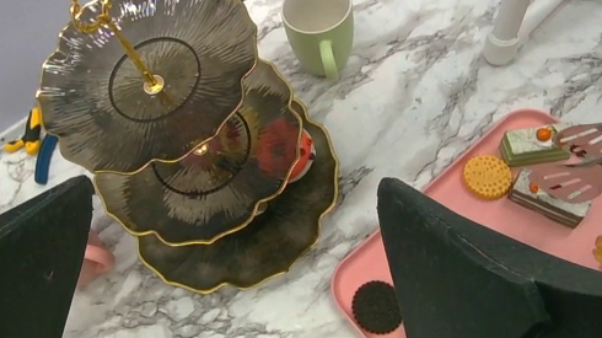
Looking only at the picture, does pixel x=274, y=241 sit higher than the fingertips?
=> no
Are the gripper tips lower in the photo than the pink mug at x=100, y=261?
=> no
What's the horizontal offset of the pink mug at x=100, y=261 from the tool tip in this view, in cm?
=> left 14.8 centimetres
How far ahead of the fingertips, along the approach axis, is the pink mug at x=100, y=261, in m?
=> 0.123 metres
